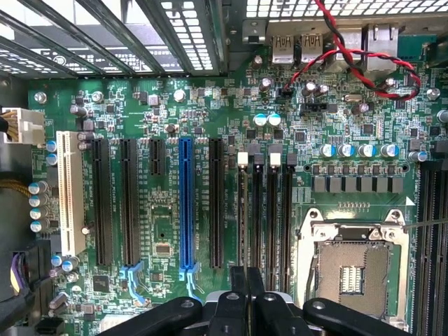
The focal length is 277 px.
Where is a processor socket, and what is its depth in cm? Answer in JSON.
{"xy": [354, 269], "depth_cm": 19.5}
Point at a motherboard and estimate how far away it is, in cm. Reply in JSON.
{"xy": [160, 139], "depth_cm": 18.6}
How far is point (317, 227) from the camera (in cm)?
19.2
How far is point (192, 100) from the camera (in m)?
0.192
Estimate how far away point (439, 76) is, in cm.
18.3
